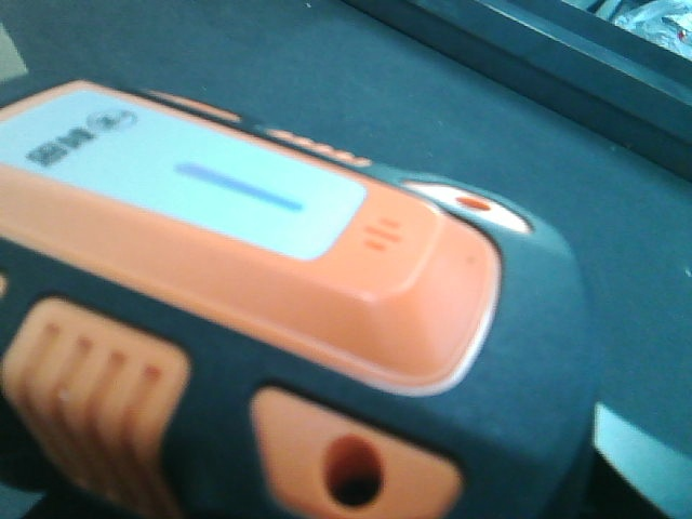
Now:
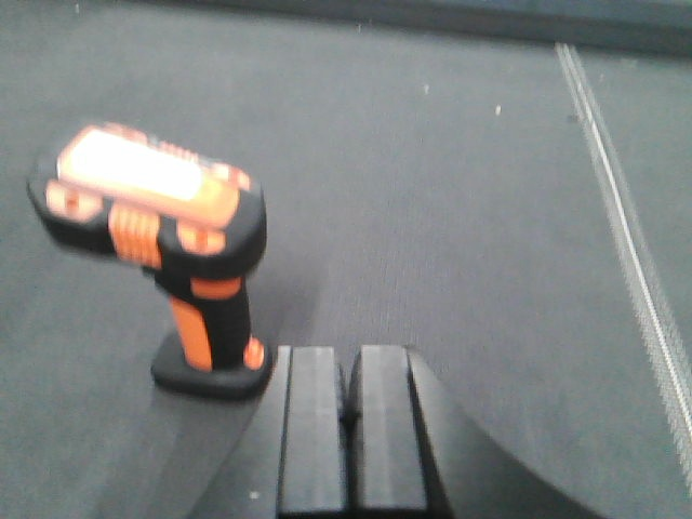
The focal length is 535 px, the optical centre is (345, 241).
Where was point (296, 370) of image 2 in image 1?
out of view
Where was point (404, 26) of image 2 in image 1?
[670, 167]
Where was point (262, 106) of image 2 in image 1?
hidden
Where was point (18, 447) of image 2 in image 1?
out of view
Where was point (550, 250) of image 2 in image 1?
out of view
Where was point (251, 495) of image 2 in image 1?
out of view
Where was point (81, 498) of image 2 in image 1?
out of view
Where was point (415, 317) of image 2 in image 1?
out of view
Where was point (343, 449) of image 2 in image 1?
out of view
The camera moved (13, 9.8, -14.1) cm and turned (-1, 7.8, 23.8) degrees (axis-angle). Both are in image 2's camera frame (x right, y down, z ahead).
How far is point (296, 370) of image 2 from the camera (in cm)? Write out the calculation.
In image 1: out of view, so can't triangulate
Estimated depth ≈ 10.3 cm
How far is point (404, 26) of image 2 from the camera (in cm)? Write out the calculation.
In image 1: (670, 167)
Lens distortion: small
Corrected for the turn = (670, 167) rotated by (1, -7.8, -23.8) degrees = (526, 59)
Shift in x = 526 - 404 = 122 px
Pixels from centre = 526 - 345 = 181 px
Depth = (focal length × move right - pixels from centre × move ahead) / shift = (535 × 13 - 181 × (-14.1)) / 122 = (6955 - (-2552.1)) / 122 = 9507.1 / 122 = 77.9 cm
